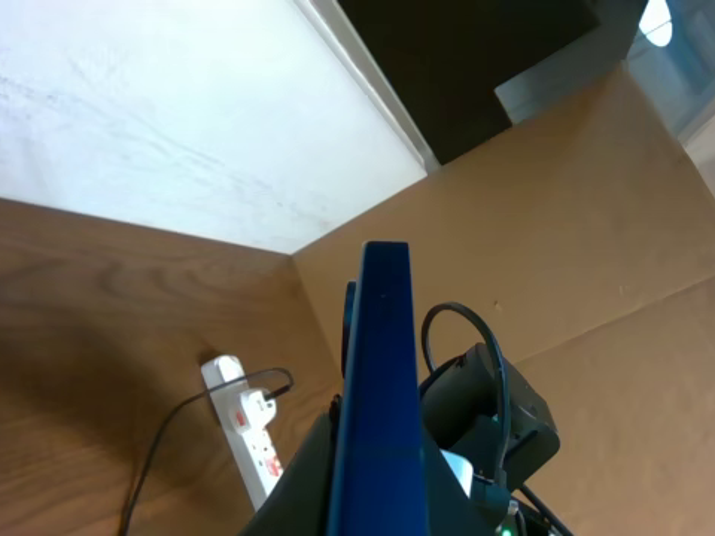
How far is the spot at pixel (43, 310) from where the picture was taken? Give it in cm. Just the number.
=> 47.9
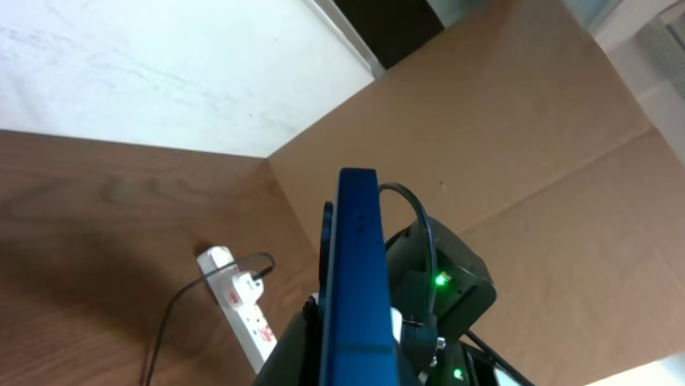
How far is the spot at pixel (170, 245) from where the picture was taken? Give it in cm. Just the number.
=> 60.3
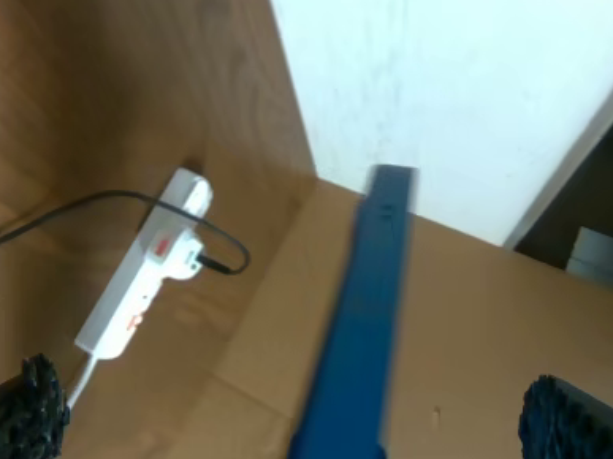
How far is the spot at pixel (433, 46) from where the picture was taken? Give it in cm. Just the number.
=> 51.7
